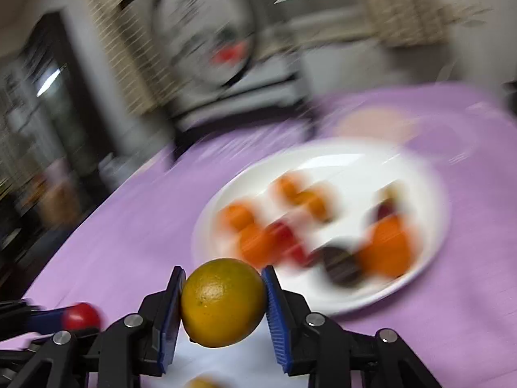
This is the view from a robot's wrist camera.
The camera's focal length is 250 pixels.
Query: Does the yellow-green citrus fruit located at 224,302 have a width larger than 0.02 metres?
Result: Yes.
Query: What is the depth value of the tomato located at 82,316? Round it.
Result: 0.14 metres.
